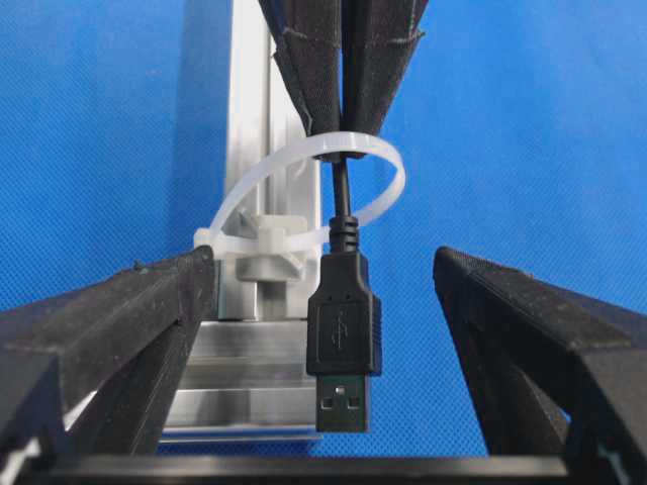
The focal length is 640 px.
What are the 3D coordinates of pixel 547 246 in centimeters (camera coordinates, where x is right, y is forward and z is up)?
(8.2, 22.3, -0.3)

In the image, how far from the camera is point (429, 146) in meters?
0.238

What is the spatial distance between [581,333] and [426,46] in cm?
19.4

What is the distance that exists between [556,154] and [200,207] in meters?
0.133

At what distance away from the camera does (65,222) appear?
215mm

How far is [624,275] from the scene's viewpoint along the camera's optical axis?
0.721ft

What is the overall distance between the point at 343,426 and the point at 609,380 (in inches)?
2.62

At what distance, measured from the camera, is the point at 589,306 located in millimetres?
97

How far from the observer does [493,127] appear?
24.4 centimetres

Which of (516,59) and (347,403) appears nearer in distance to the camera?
(347,403)

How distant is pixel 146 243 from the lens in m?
0.213

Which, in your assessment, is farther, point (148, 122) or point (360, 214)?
point (148, 122)

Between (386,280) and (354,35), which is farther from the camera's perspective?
(386,280)

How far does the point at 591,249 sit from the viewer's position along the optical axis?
224mm

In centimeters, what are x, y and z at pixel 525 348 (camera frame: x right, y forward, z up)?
(3.2, 9.8, -1.7)

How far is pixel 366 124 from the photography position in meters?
0.135

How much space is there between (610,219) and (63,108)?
7.94 inches
